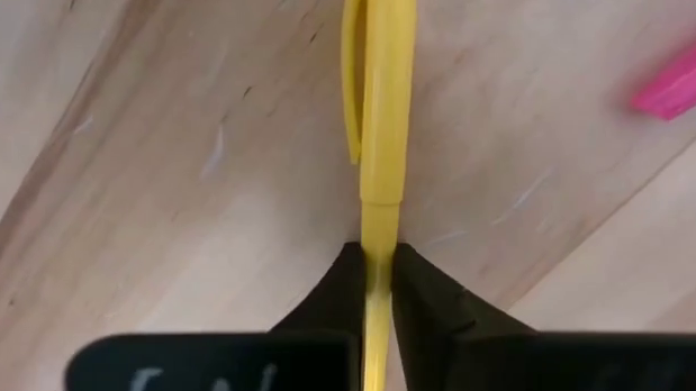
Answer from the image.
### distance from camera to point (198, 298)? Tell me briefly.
The distance from the camera to point (198, 298) is 0.107 m.

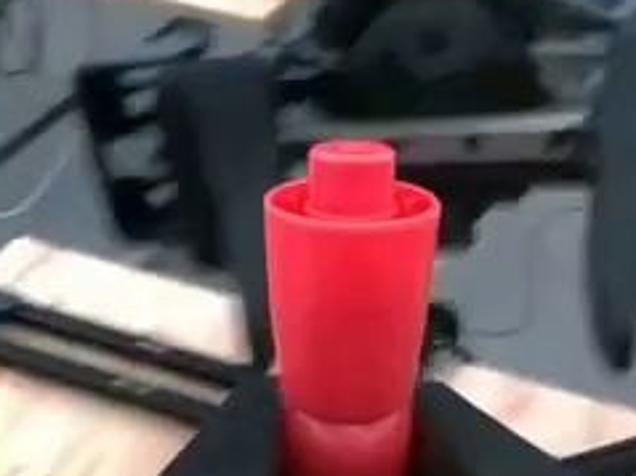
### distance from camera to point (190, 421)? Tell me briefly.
The distance from the camera to point (190, 421) is 0.731 m.

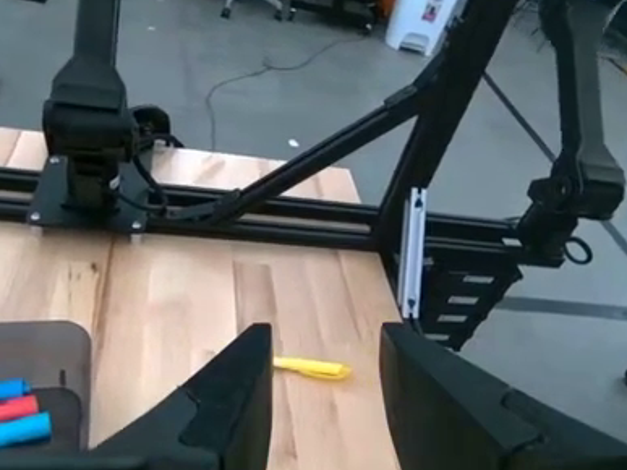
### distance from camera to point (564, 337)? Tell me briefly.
The distance from the camera to point (564, 337) is 1.960 m.

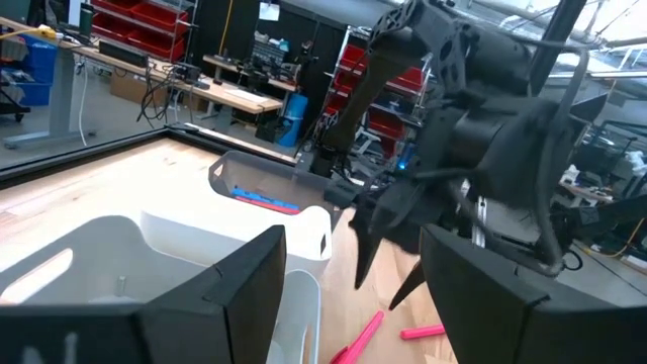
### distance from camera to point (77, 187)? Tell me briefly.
The distance from the camera to point (77, 187) is 0.444 m.

